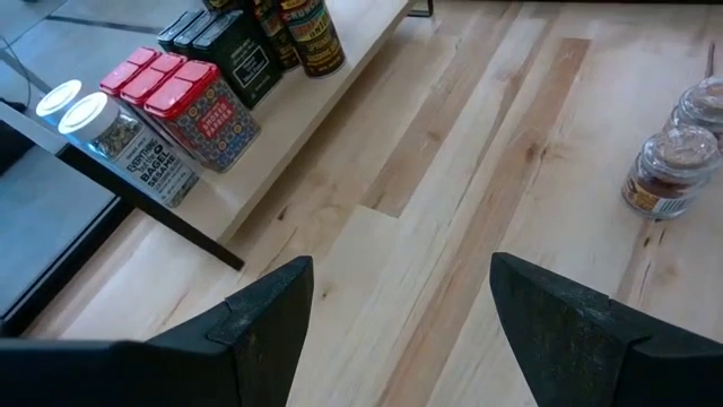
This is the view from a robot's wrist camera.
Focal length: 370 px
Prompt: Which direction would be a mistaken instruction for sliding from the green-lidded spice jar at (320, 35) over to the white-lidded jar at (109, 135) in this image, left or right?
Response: right

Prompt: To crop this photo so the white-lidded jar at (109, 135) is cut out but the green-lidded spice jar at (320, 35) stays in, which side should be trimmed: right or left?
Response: left

